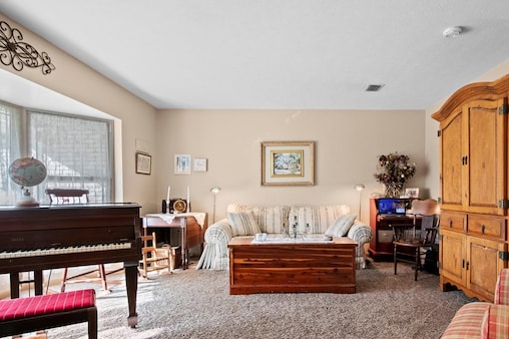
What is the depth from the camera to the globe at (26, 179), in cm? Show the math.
Opposite edges: (27, 156), (27, 206)
Real size parallel to the image plane ≈ 34.5 cm
Size in pixels = 206 − 156 = 50 px
Focal length ≈ 290 px
Distance = focal length × real size ÷ size in pixels = 290 × 34.5 ÷ 50 = 200.1 cm
